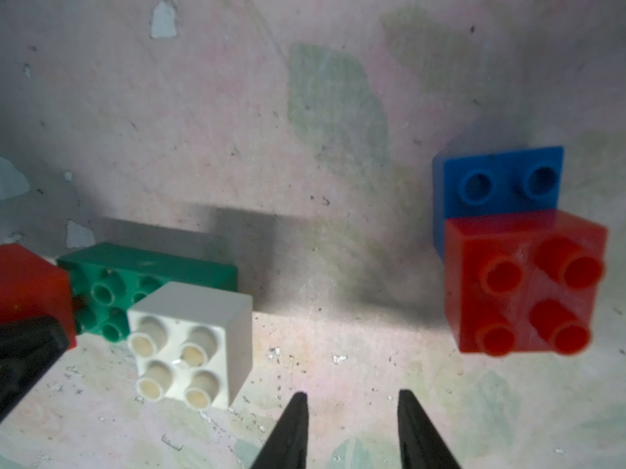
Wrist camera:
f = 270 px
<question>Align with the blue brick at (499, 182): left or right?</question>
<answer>right</answer>
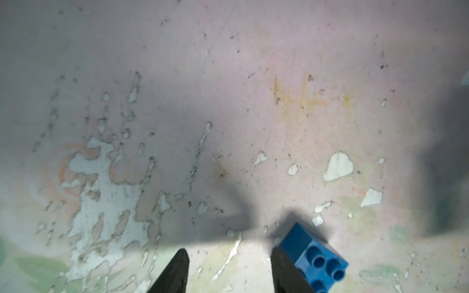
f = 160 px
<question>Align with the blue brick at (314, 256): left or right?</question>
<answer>right</answer>
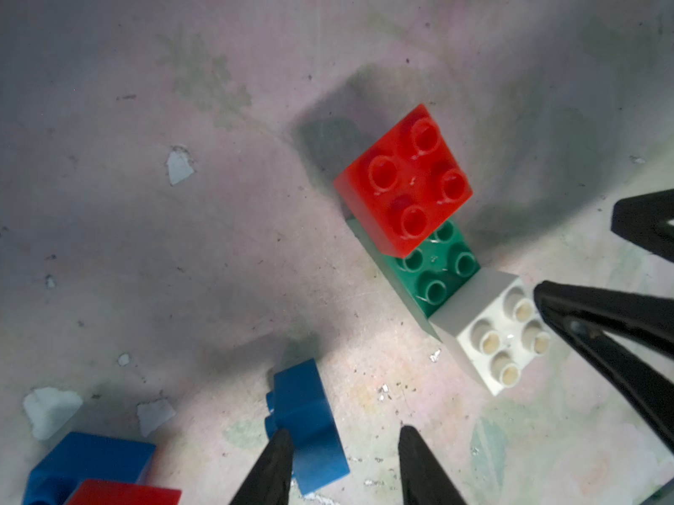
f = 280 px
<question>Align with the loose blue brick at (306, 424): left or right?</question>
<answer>left</answer>
